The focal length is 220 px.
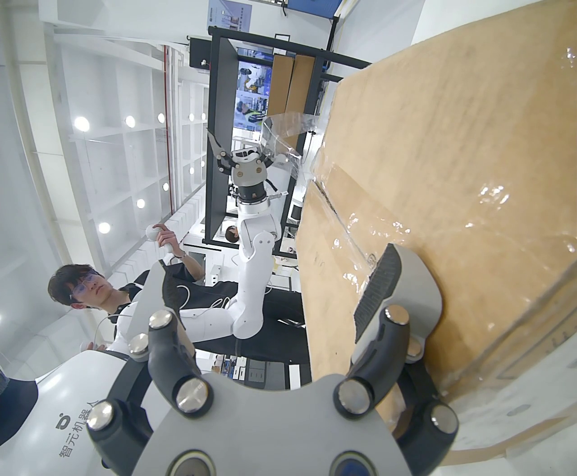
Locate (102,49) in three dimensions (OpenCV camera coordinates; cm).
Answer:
(-266.7, -269.9, 283.9)

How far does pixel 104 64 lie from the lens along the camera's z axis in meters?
2.958

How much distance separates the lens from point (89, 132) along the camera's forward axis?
2.900 metres

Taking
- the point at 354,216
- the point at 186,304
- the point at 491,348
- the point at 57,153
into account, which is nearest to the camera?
the point at 491,348

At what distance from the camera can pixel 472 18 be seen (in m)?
0.257

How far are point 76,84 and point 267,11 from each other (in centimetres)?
274.8

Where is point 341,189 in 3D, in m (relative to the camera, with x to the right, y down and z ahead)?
(0.049, -0.040, 0.197)

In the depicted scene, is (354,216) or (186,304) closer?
(354,216)

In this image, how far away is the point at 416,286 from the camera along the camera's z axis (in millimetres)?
79

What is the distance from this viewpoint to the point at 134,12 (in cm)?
265.6

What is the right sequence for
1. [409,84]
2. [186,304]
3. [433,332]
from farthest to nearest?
[186,304], [409,84], [433,332]

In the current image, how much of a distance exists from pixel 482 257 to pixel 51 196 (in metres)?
3.936

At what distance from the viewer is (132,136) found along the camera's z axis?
3757 mm

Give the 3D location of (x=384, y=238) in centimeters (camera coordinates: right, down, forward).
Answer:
(5.4, 0.2, 12.1)

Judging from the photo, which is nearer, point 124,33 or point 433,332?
point 433,332

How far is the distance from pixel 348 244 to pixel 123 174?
15.377 ft

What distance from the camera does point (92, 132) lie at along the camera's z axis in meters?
2.945

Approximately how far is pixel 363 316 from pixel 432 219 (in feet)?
0.160

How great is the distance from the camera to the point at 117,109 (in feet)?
11.177

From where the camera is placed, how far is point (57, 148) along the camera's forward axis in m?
2.392

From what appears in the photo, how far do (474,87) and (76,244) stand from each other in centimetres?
402.2

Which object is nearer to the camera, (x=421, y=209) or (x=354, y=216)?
(x=421, y=209)

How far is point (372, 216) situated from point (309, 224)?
0.515 ft
